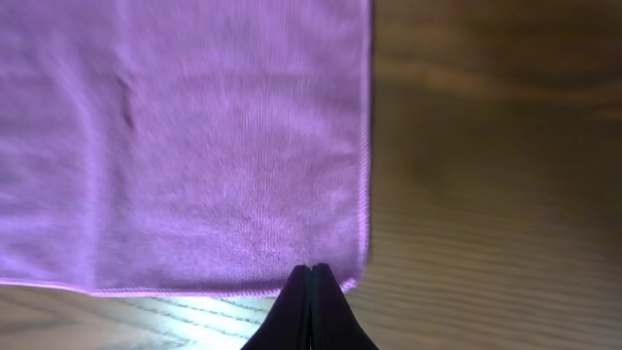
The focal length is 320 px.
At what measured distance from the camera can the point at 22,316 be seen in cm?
21.0

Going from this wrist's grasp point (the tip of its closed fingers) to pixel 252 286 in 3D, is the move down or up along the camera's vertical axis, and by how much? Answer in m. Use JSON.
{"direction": "down", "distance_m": 0.036}

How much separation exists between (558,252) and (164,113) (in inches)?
10.30

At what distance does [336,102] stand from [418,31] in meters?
0.069

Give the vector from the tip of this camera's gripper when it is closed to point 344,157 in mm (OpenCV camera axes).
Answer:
(23, -45, 104)

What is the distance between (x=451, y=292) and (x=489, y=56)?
148 mm

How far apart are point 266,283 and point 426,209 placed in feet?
0.358

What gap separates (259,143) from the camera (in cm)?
20.4

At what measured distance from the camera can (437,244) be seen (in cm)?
19.3

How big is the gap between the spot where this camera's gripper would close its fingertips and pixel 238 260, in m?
0.115

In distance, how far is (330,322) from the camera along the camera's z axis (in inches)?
2.40

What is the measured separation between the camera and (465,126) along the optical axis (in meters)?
0.195

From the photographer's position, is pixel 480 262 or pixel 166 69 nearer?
pixel 480 262

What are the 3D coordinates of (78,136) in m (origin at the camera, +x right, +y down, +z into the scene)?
(-0.157, -0.025, 0.213)

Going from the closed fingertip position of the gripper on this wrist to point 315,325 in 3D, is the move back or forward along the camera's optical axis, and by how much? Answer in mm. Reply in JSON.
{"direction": "back", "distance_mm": 30}

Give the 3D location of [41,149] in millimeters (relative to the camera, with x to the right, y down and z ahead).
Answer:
(-184, -17, 215)

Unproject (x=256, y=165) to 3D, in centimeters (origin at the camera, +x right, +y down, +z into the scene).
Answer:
(-3.3, -0.5, 20.3)

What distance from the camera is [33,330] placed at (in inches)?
8.23

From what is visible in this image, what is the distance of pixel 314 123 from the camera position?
0.202 meters

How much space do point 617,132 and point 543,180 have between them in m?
0.052

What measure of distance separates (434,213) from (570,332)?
10.3 centimetres

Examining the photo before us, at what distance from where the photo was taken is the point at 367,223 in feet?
0.639

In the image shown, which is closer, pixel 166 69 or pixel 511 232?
pixel 511 232

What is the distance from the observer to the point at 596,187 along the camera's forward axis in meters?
0.187
